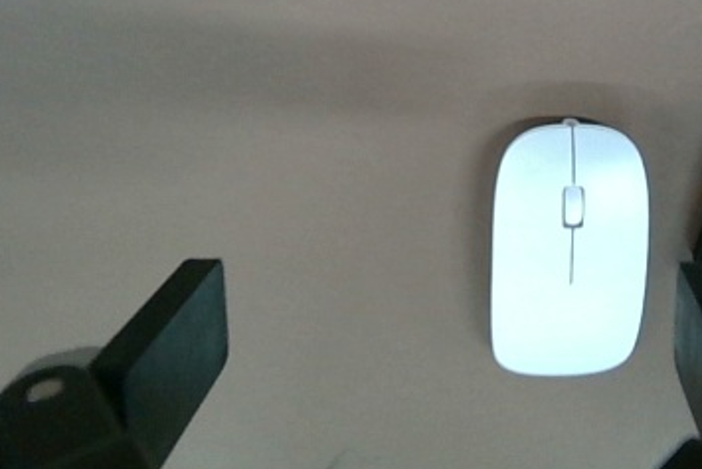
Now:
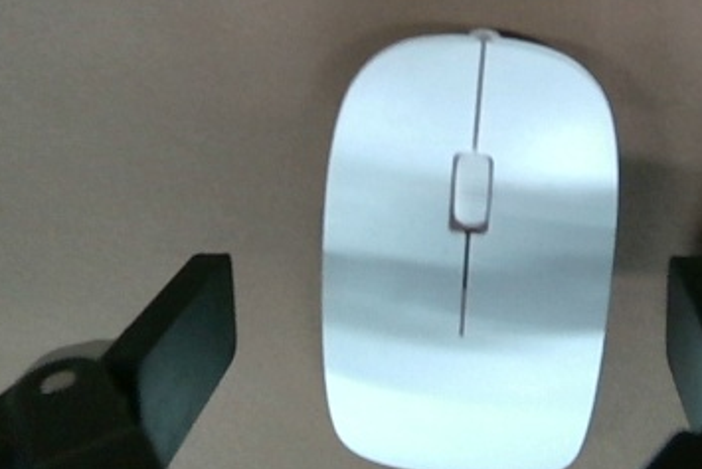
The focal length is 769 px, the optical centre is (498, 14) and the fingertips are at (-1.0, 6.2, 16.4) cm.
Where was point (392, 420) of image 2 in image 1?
[530, 338]
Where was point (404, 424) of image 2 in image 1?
[541, 337]
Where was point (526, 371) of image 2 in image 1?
[605, 302]
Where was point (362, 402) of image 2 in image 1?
[514, 327]
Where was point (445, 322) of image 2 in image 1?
[561, 277]
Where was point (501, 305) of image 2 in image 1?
[590, 266]
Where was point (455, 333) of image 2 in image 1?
[567, 283]
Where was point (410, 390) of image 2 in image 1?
[543, 317]
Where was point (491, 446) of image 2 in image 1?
[587, 347]
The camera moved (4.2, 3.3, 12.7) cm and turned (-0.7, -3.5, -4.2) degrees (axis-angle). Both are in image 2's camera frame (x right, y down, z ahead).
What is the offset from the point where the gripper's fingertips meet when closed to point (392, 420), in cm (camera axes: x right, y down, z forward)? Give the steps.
In image 1: (530, 338)
Lens distortion: small
Without the rotation = (530, 338) rotated by (0.7, 3.5, 4.2) degrees = (553, 331)
Disparity in x = 553 - 392 = 161 px
Pixels from centre = 553 - 498 = 55 px
Depth = (focal length · move right - pixels from centre · move ahead) / disparity = (769 · 4.2 - 55 · 12.7) / 161 = (3229.8 - 698.5) / 161 = 2531.3 / 161 = 15.7 cm
Right of the camera = (x - centre x) · depth / focal length = (392 - 498) · 15.7 / 769 = -2.2 cm
Down from the camera = (y - centre y) · depth / focal length = (420 - 14) · 15.7 / 769 = 8.3 cm
Offset = (right, down, depth) - fingertips = (-2.2, 8.3, 15.7) - (-1.0, 6.2, 16.4) = (-1.2, 2.1, -0.7) cm
Would closing now pinch that exact spot? no
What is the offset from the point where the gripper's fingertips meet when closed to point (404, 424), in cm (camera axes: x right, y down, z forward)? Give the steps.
In image 1: (541, 337)
Lens distortion: small
Without the rotation = (541, 337) rotated by (0.7, 3.5, 4.2) degrees = (564, 331)
Disparity in x = 564 - 404 = 160 px
Pixels from centre = 564 - 498 = 66 px
Depth = (focal length · move right - pixels from centre · move ahead) / disparity = (769 · 4.2 - 66 · 12.7) / 160 = (3229.8 - 838.2) / 160 = 2391.6 / 160 = 14.9 cm
Right of the camera = (x - centre x) · depth / focal length = (404 - 498) · 14.9 / 769 = -1.8 cm
Down from the camera = (y - centre y) · depth / focal length = (424 - 14) · 14.9 / 769 = 7.9 cm
Offset = (right, down, depth) - fingertips = (-1.8, 7.9, 14.9) - (-1.0, 6.2, 16.4) = (-0.8, 1.7, -1.5) cm
Would closing now pinch that exact spot? maybe
